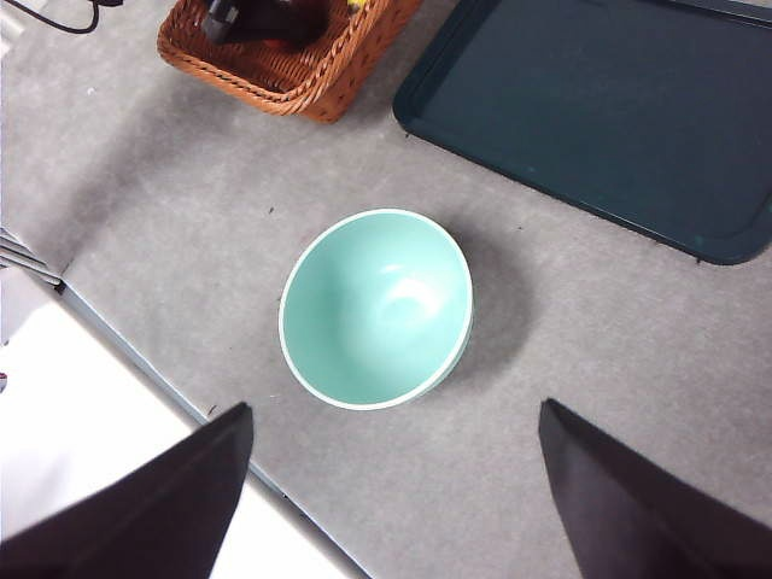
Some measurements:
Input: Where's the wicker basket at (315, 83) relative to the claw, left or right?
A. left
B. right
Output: A. left
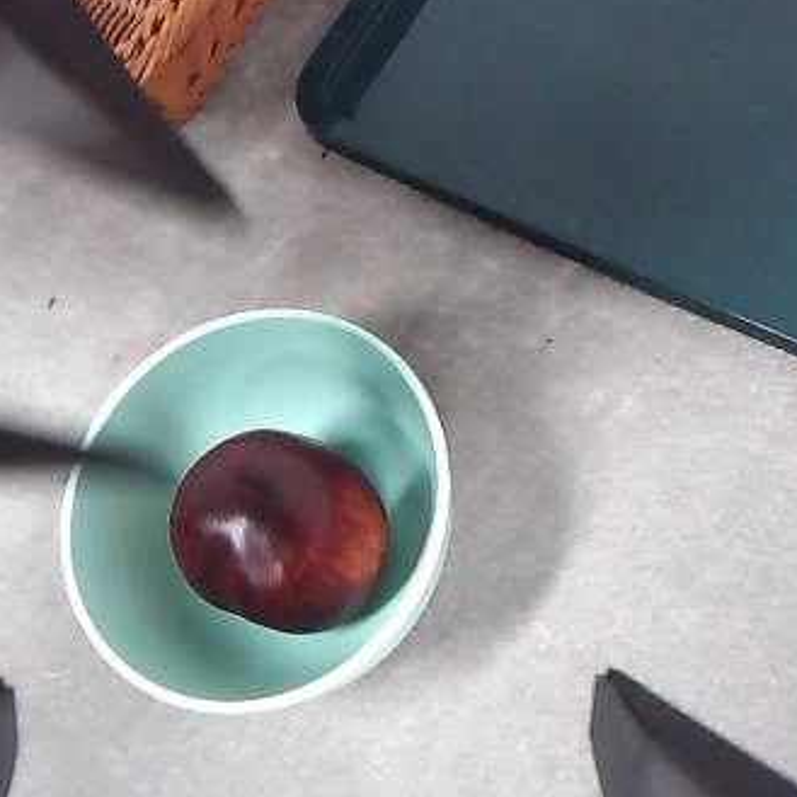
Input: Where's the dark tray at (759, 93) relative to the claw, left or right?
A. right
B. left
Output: A. right
